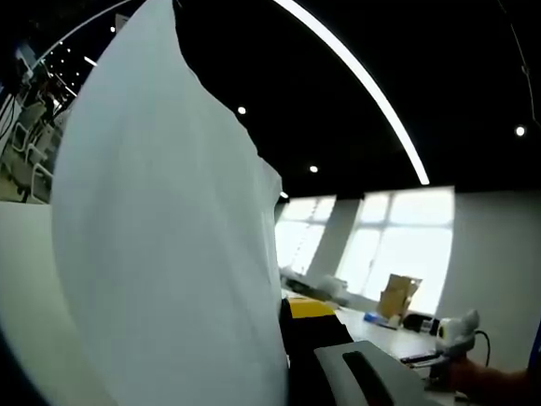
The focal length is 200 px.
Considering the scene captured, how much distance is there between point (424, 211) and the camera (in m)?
2.156

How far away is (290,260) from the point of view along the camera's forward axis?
400.5 cm

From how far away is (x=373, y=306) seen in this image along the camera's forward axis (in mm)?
2107

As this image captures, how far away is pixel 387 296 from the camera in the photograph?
1324mm

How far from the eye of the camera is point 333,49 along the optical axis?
1244mm

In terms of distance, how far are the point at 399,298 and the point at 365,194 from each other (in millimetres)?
2358

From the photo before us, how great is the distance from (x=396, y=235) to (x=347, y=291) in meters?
1.106

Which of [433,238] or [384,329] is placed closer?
[384,329]

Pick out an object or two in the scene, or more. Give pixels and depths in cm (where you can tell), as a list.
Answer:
- windows [400, 243]
- cardboard box [397, 297]: 124.6 cm

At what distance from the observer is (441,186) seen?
6.708 feet

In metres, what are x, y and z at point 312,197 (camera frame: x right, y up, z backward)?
(0.977, 0.133, -4.563)

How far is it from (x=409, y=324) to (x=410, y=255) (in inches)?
52.62

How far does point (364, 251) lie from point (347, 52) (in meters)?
2.672

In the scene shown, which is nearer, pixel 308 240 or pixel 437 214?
pixel 437 214

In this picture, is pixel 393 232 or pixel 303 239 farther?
pixel 303 239

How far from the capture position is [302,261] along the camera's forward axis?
371.8 cm

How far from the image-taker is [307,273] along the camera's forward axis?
3.396 metres

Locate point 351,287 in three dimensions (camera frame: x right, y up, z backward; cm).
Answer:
(120.0, -126.0, -257.9)
